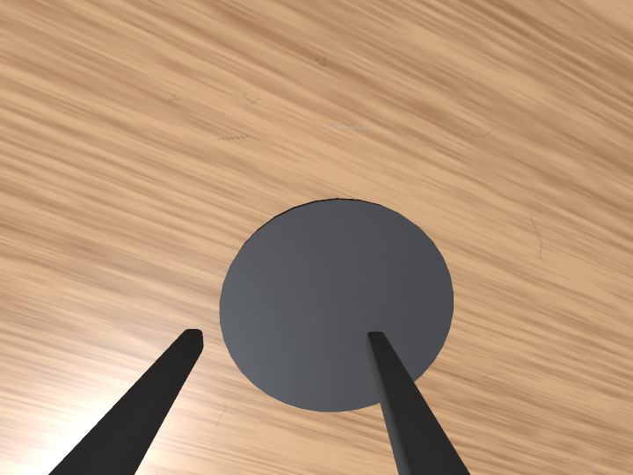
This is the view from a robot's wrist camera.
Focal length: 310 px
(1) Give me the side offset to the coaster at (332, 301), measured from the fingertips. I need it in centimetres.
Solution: 2 centimetres to the right.
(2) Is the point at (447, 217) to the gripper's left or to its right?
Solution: Right.
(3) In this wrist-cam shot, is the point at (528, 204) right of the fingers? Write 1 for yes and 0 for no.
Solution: 1
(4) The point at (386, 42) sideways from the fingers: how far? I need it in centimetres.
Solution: 4 centimetres to the right.
